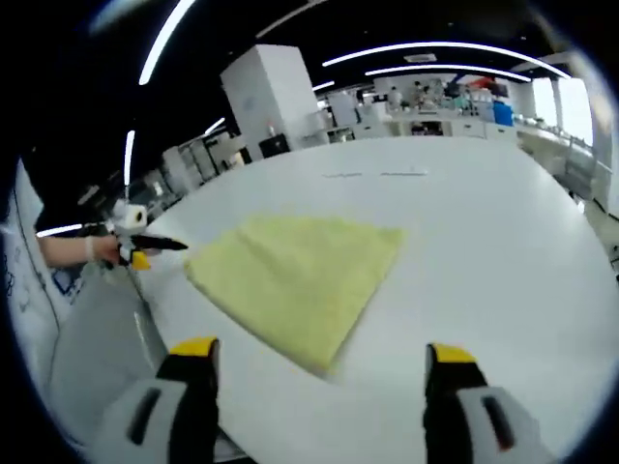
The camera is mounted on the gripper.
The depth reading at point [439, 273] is 0.202 metres.
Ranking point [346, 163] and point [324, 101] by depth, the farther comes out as point [324, 101].
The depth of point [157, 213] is 4.114 metres.
